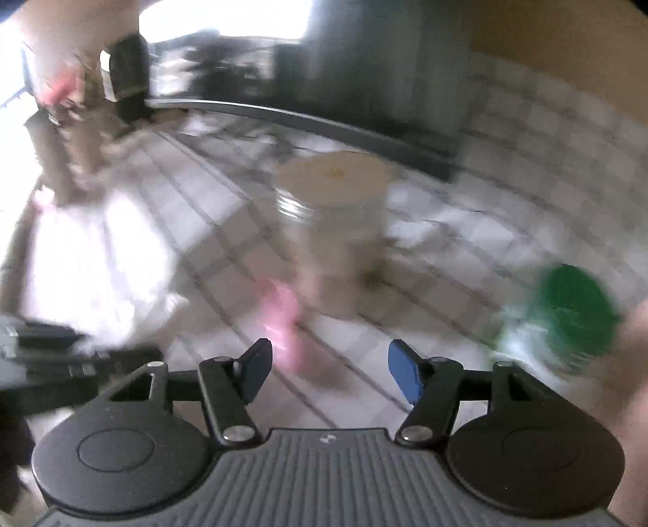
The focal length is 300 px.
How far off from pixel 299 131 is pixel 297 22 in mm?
194

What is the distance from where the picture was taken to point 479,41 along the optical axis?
218 mm

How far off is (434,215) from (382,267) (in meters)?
0.099

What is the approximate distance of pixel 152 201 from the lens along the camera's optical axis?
30.4 cm

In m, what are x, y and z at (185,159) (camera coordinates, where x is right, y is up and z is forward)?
(-0.194, 0.150, 0.346)

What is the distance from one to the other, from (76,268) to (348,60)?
39.3cm

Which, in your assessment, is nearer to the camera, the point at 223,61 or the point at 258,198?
the point at 258,198

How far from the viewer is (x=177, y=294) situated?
23.7 centimetres

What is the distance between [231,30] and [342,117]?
215 millimetres

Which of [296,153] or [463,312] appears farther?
[296,153]

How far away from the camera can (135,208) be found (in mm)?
308

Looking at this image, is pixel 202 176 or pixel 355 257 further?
pixel 202 176

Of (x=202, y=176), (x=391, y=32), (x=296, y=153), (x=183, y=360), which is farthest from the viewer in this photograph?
(x=296, y=153)

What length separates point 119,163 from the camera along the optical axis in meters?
0.419

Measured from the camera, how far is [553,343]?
12.4 cm

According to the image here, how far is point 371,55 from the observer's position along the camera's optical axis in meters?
0.185

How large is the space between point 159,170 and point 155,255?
6.52 inches

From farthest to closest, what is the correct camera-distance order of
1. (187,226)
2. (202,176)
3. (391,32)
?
(202,176) → (187,226) → (391,32)

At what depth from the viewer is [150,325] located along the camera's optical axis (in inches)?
8.77

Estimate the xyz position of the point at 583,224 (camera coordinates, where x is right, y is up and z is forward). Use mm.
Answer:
(226, 42, 196)

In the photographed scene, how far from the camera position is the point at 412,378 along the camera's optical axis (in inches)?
3.81

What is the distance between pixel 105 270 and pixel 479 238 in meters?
0.398

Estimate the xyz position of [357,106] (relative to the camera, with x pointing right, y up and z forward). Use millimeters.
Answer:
(22, 137, 223)
